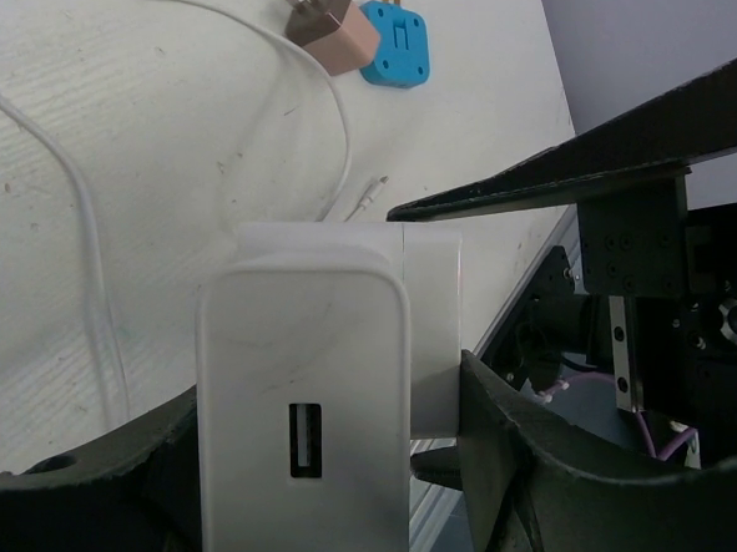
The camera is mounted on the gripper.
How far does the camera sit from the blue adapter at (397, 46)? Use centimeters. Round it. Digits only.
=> 36
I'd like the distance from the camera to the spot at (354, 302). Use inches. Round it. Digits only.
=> 3
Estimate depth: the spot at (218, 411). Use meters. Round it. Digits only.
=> 0.08
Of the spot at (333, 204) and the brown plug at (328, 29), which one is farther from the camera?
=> spot at (333, 204)
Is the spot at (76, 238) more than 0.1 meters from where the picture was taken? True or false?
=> True
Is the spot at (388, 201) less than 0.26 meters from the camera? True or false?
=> False
